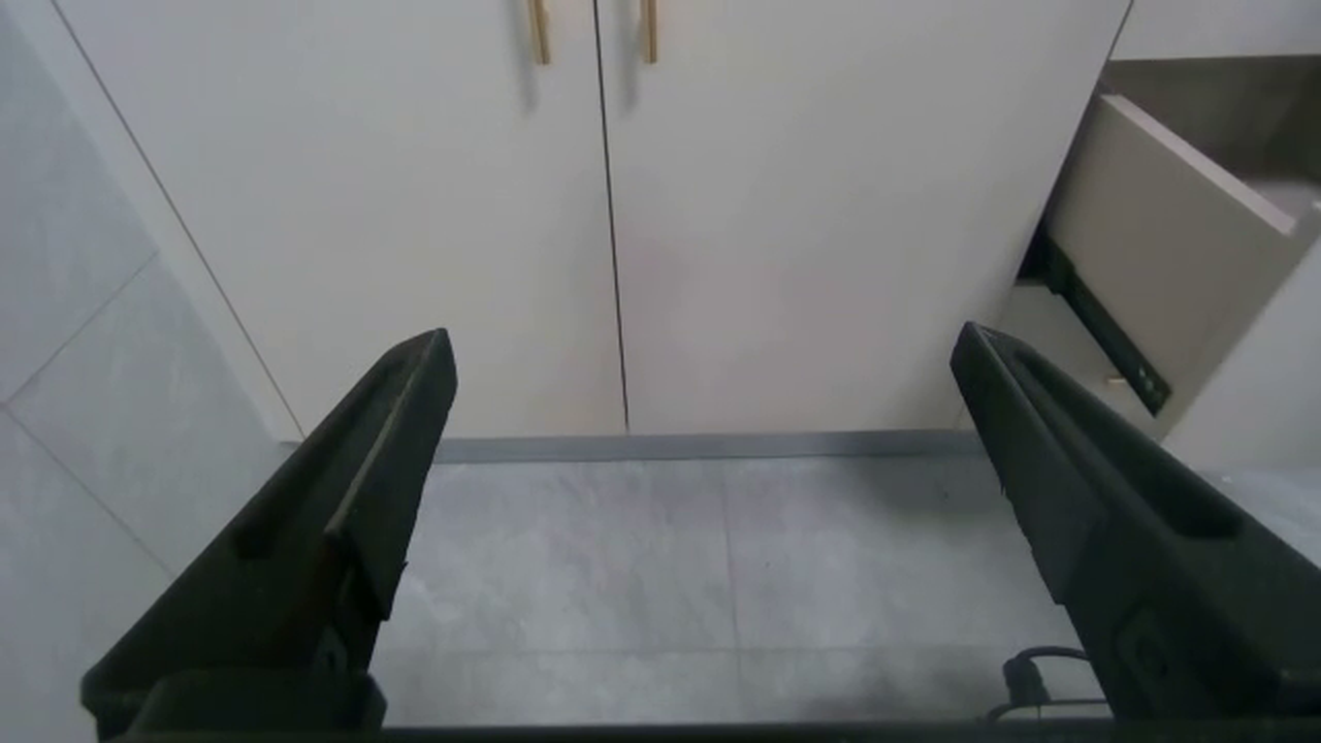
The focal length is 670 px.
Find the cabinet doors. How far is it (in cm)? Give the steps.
Position in the image: (618, 186)
Edges: (614, 216), (1037, 216)
Size in pixels = 1037 − 614 = 423 px
Physical size ≈ 41.2 cm
Depth = focal length × physical size ÷ size in pixels = 670 × 41.2 ÷ 423 = 65.3 cm
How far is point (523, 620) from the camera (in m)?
0.812
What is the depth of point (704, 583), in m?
0.843
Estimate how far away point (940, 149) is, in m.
0.596
